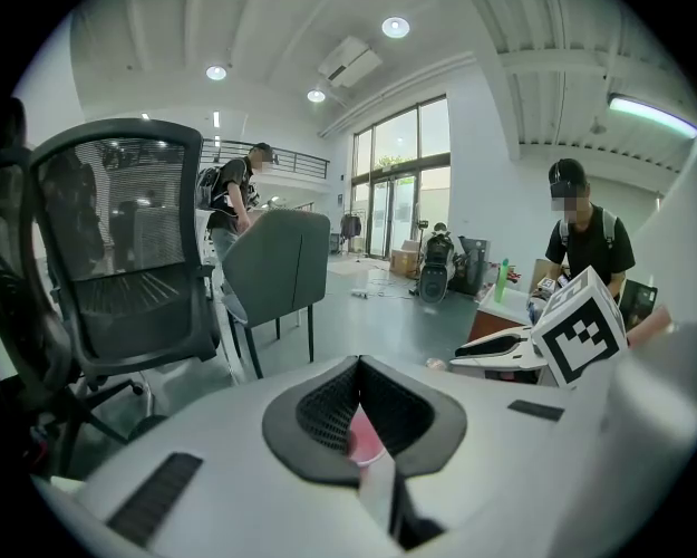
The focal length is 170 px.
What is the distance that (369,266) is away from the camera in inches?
144.25

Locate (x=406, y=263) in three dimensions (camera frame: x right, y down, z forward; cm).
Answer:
(108.2, -28.0, 302.6)

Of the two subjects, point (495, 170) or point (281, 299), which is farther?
point (495, 170)

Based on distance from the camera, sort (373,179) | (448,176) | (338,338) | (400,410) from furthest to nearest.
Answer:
(373,179) → (448,176) → (338,338) → (400,410)

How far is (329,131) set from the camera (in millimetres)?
4248

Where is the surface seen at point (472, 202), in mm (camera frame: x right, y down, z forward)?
(2247, -1387, 2470)

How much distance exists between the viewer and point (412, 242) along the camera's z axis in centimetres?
326.1

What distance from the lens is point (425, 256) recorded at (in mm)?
1849

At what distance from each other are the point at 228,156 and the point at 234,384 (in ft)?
17.142

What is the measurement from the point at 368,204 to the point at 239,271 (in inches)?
179.52

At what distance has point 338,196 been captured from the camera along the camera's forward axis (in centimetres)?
487.2

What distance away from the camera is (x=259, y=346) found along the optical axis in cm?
98.3

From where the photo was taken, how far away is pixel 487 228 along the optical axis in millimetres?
2360

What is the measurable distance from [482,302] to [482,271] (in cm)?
185.2

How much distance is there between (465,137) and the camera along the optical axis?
7.271ft

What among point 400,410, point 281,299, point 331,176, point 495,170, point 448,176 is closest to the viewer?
point 400,410

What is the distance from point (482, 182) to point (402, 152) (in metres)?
2.138

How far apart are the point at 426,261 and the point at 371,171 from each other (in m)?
3.645

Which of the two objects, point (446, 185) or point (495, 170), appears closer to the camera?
point (495, 170)

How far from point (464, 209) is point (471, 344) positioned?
3.401 meters

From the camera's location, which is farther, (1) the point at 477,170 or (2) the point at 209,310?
(1) the point at 477,170

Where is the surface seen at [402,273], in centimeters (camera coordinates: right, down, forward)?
(101.8, -9.4, 310.8)

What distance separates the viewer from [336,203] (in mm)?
4965
